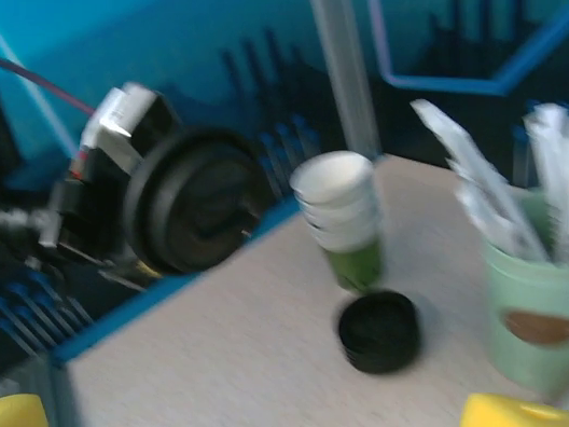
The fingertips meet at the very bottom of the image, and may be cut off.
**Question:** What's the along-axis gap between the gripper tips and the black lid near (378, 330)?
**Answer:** 314 millimetres

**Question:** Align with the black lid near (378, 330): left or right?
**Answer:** Right

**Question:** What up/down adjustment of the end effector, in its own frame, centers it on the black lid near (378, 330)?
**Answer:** 204 millimetres down

